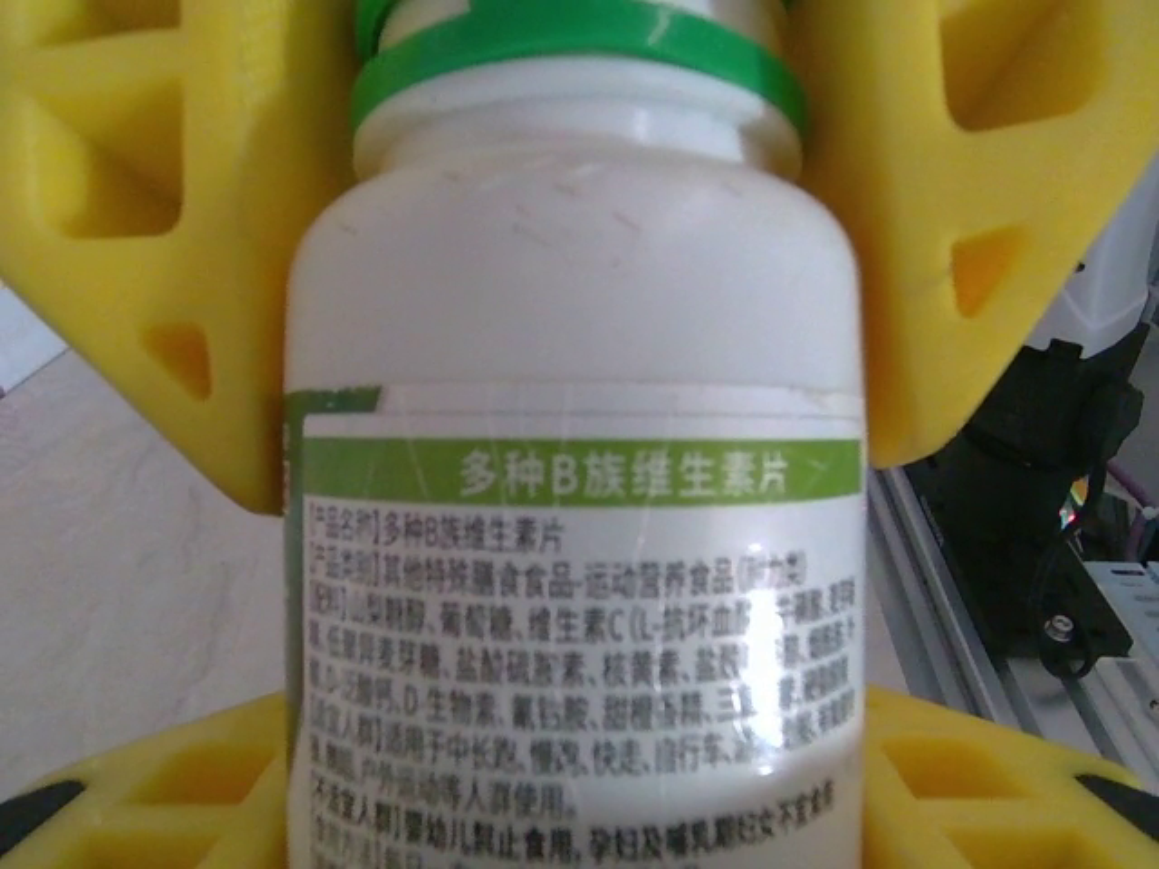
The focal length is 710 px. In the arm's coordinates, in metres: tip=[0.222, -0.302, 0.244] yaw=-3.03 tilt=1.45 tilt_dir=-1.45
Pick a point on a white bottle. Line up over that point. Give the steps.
White bottle: pixel (576, 420)
Spot straight below the gripper: (575, 705)
Error right in the image ≈ 0.003 m
Error up in the image ≈ -0.021 m (as if seen from straight overhead; perspective puts the point's pixel above the landing spot)
Image right, in the arm's axes = (cos(yaw), sin(yaw)) = (cos(-3.03), sin(-3.03)) = (-0.994, -0.111)
Image up, in the arm's axes = (-sin(yaw), cos(yaw)) = (0.111, -0.994)
Move = error right · image right + error up · image up = 0.003 · (-0.994, -0.111) + (-0.021) · (0.111, -0.994) = (-0.005, 0.021) m
Goal = tip + move = (0.222, -0.302) + (-0.005, 0.021) = (0.217, -0.281) m
Distance to move = √((-0.005)² + 0.021²) = 0.022 m
Lined up before the move (within 0.02 m)? 0.022 ≥ 0.02, so no
